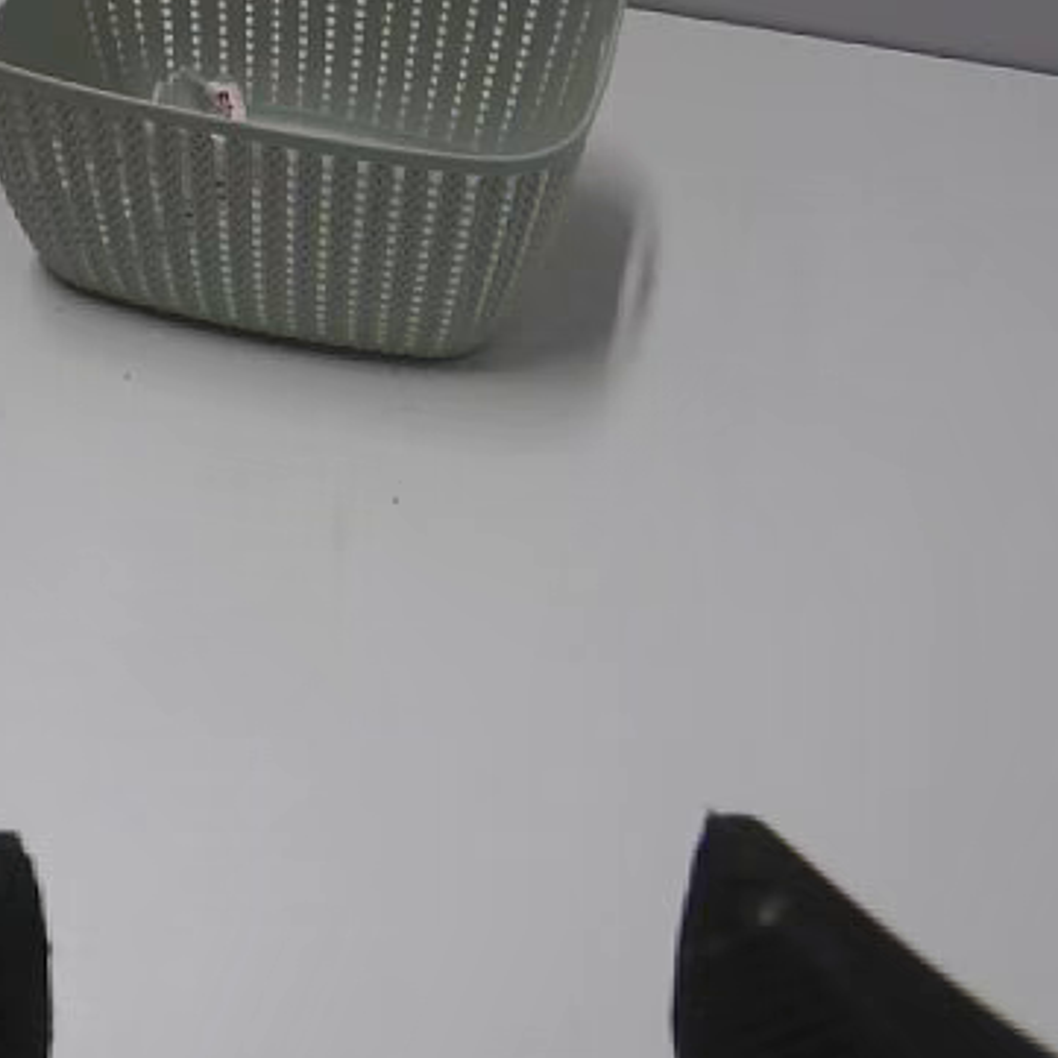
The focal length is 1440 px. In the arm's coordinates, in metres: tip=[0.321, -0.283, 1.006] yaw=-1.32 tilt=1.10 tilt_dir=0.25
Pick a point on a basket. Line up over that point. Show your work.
Basket: at (376, 200)
Where the gripper would land: below the picture
Offset right in the picture ≈ 0.009 m
Offset up in the picture ≈ 0.327 m
Picture right, in the arm's axes = (cos(yaw), sin(yaw)) = (cos(-1.32), sin(-1.32)) = (0.248, -0.969)
Picture up, in the arm's axes = (-sin(yaw), cos(yaw)) = (0.969, 0.248)
Move = offset right × picture right + offset up × picture up = 0.009 × (0.248, -0.969) + 0.327 × (0.969, 0.248) = (0.319, 0.072) m
Goal = tip + move = (0.321, -0.283) + (0.319, 0.072) = (0.640, -0.211) m
Length of the move = √(0.319² + 0.072²) = 0.327 m
Lined up before moving (within 0.02 m)? 0.327 ≥ 0.02, so no
